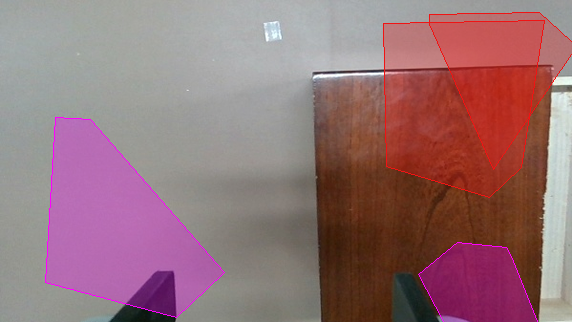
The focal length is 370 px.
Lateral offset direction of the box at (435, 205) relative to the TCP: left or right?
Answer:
Confirmed: right.
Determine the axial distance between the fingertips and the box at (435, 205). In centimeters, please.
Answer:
That'd be 24.3 centimeters.
